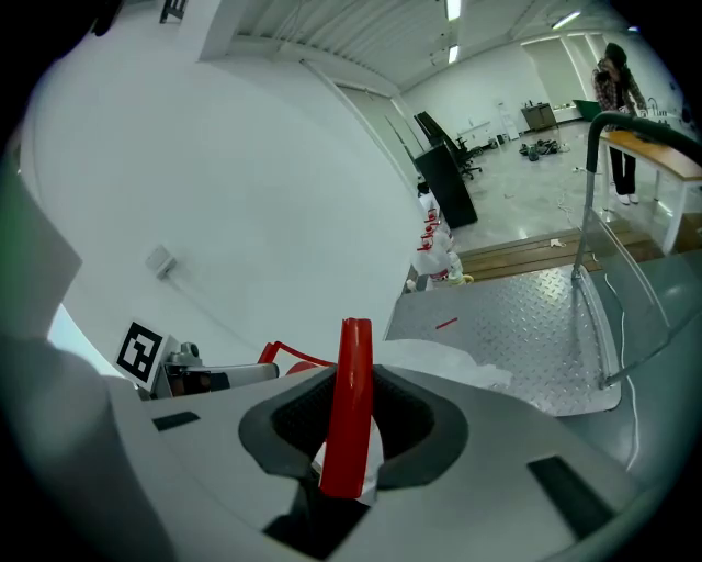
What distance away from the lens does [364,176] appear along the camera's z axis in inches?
44.70

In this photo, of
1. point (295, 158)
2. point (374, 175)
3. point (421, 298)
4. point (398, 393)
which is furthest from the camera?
point (374, 175)

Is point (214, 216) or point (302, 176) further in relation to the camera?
point (302, 176)

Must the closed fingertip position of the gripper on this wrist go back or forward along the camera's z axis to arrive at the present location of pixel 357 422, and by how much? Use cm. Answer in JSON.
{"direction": "back", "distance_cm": 3.4}

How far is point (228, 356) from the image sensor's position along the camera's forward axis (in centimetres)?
45.9

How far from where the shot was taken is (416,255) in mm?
1384

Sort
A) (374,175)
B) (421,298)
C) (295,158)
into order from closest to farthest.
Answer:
(295,158) → (421,298) → (374,175)

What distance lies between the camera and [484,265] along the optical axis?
3.777ft

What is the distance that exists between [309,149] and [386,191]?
2.454ft

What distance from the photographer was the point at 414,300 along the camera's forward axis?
3.346ft

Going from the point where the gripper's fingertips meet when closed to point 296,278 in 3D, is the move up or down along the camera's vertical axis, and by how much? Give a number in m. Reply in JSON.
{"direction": "up", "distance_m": 0.078}

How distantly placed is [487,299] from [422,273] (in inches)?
28.59

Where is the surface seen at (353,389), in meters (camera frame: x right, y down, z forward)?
(-0.001, 0.058, 0.082)

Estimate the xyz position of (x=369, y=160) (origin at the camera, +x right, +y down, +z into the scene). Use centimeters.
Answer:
(11.2, -106.2, 122.2)

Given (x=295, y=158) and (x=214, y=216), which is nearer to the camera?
(x=214, y=216)

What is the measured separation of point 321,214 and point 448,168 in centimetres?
168.0

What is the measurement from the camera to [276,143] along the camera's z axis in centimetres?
66.1

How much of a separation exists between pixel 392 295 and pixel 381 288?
0.123 meters

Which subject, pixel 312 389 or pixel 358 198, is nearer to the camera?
pixel 312 389

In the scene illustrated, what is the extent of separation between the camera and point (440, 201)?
1826 millimetres

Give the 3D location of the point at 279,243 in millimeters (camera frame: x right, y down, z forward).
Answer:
(-324, -173, 646)

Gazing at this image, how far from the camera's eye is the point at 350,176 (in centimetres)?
102.4

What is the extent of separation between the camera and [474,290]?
2.511 feet

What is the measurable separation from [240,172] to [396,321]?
1124 millimetres

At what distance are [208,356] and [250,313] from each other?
21.0 cm

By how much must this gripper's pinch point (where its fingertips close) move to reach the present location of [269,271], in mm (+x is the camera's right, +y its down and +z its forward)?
(-335, -102, 497)

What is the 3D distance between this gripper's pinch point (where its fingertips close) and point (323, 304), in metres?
0.666
